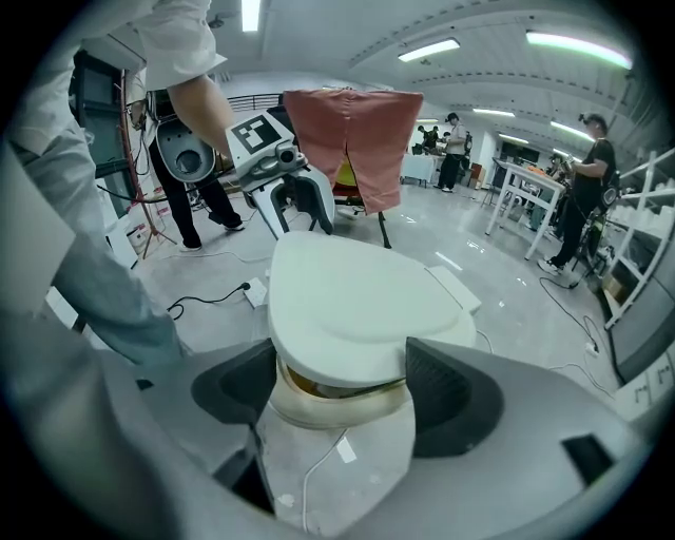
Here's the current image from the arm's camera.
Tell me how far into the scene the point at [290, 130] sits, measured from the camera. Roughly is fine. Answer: about 124 centimeters
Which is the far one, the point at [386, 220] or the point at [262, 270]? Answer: the point at [386, 220]
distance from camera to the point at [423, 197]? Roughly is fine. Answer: about 243 centimeters
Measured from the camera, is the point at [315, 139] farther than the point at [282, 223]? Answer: yes
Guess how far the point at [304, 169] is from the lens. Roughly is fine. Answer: about 22 centimeters
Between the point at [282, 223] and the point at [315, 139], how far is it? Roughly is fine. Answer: about 72 centimeters
